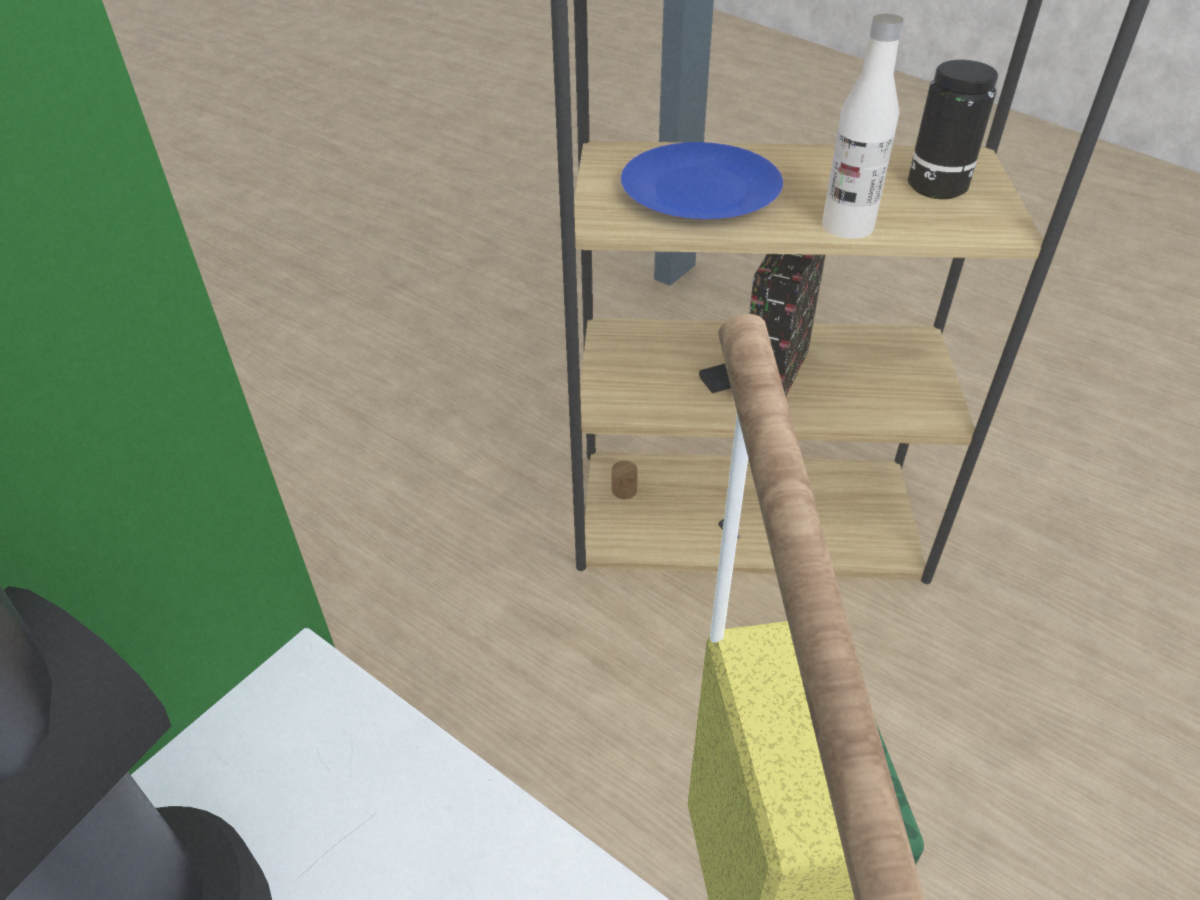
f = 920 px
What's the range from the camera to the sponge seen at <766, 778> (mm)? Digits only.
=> 187
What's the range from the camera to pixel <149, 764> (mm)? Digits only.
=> 414
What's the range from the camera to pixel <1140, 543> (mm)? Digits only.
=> 1497
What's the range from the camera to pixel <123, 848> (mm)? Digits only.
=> 285
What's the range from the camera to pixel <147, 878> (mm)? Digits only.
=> 299
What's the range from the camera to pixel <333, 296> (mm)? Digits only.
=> 2038
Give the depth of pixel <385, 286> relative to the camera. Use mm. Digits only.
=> 2065
